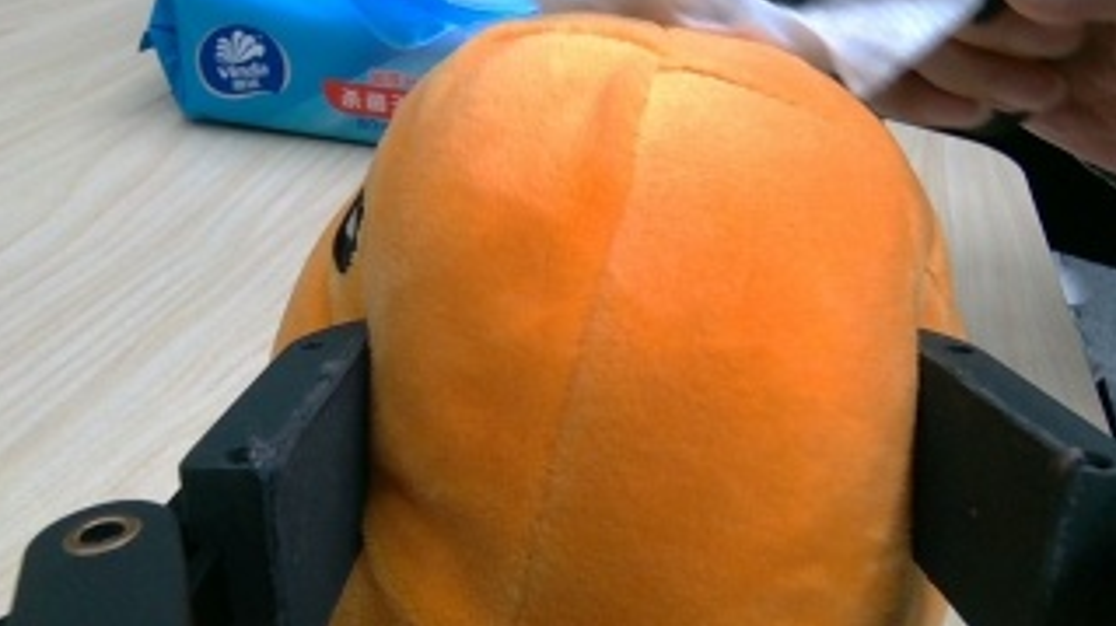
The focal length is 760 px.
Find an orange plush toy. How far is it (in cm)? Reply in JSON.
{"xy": [634, 260], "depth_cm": 7.1}
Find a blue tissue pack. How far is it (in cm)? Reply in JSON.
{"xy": [306, 19], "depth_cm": 28.1}
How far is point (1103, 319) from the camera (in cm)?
142.6
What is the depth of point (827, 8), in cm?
11.3
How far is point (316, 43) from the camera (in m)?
0.285
